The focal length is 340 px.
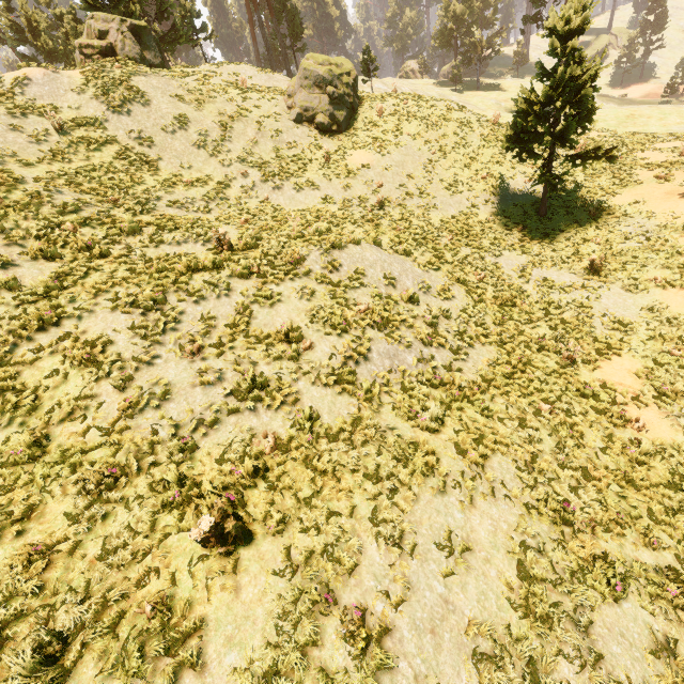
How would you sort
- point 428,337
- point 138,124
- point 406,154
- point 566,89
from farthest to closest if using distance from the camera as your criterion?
point 406,154
point 138,124
point 566,89
point 428,337

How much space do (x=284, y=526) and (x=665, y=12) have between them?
106 meters

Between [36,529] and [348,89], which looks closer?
[36,529]

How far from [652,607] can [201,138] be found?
22207 millimetres

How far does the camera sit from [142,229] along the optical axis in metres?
11.8

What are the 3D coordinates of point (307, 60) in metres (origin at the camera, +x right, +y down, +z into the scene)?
(-1.99, -16.11, 19.56)

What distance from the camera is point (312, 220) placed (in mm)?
15133

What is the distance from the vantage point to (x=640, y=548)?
6.50m

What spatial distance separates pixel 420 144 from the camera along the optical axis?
2111cm

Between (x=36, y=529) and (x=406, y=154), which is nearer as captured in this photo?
(x=36, y=529)

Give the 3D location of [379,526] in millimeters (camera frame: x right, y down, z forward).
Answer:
(622, 3024, 5609)

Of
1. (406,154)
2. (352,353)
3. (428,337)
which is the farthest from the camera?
(406,154)

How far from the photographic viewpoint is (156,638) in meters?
4.11

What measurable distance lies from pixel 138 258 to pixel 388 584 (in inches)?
414

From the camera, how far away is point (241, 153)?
1778 cm

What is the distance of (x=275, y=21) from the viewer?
3819 centimetres

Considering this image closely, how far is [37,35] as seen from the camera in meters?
34.8

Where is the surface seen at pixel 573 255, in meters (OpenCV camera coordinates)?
(10.87, -4.04, 16.06)

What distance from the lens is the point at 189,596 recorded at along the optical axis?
4539 mm

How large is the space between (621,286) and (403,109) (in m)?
17.1

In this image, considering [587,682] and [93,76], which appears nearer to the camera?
[587,682]

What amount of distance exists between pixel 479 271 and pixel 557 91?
316 inches

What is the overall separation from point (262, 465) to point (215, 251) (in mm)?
7827
